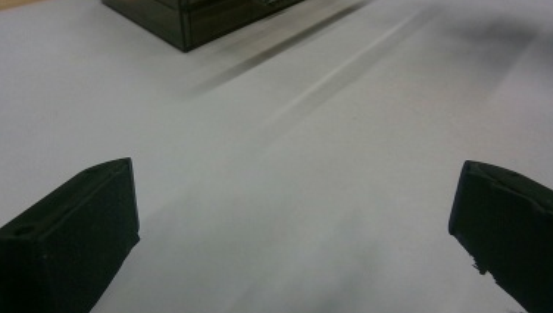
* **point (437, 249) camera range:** 7 in
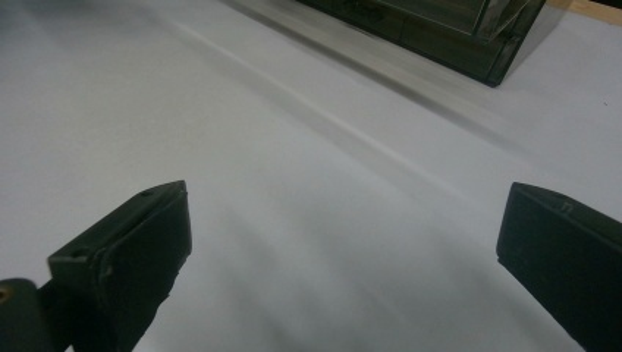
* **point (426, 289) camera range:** 5 in
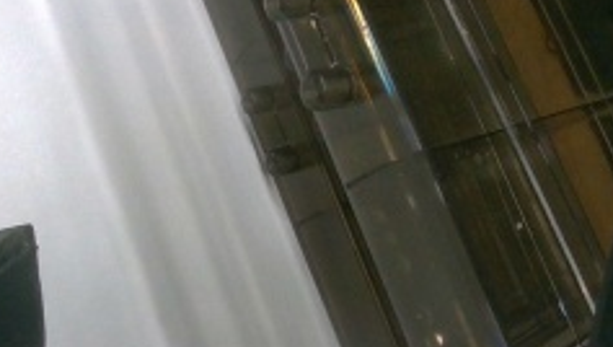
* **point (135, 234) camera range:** 8 in
